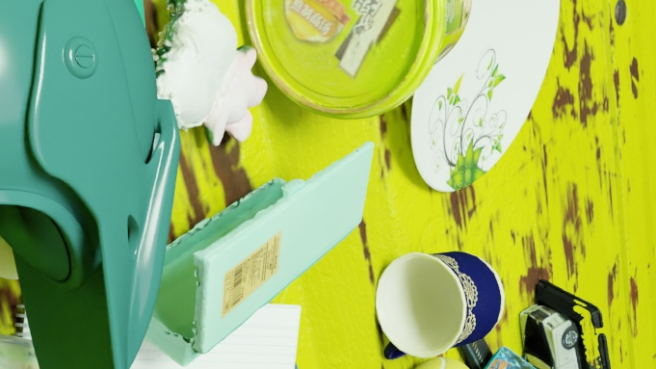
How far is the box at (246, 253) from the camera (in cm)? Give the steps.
Endpoints: (146, 335), (373, 149)
Physical span ≈ 18.2 cm
Span in pixels = sqrt((373 - 146)^2 + (335 - 149)^2) = 293 px
Focal length ≈ 880 px
Depth = focal length * physical span / span in pixels = 880 * 18.2 / 293 = 54.7 cm
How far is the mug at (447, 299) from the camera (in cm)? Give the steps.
Endpoints: (375, 304), (504, 304)
Physical span ≈ 11.1 cm
Span in pixels = 504 - 375 = 129 px
Depth = focal length * physical span / span in pixels = 880 * 11.1 / 129 = 75.7 cm
